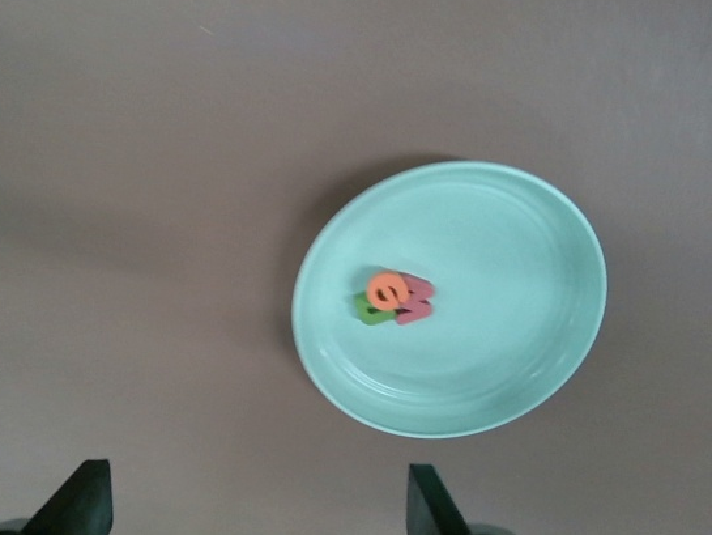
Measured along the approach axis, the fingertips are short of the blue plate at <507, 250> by 7 inches.
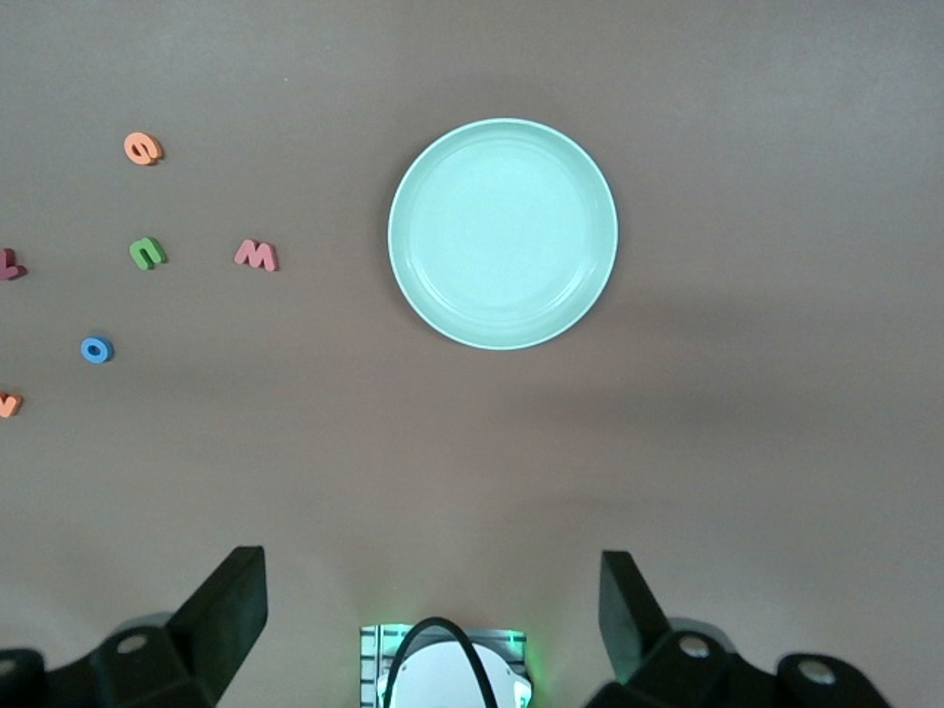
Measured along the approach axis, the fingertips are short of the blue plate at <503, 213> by 14 inches.
